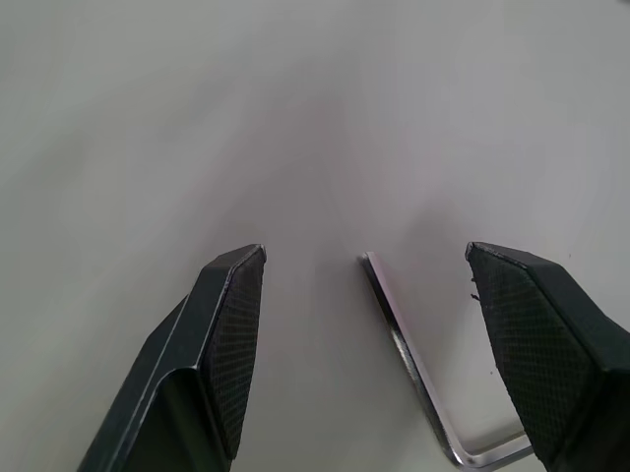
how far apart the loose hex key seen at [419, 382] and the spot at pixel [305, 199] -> 6.6 centimeters
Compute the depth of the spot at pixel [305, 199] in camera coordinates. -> 12.9 centimeters
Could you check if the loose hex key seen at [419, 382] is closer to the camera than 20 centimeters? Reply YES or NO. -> YES
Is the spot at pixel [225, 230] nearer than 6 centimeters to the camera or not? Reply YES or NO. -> NO
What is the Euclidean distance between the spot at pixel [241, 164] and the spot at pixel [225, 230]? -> 2.4 centimeters
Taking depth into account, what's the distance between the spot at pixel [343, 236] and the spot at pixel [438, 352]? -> 4.5 centimeters
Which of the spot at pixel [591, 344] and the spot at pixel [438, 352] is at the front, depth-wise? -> the spot at pixel [591, 344]
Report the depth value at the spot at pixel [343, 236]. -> 12.5 centimeters
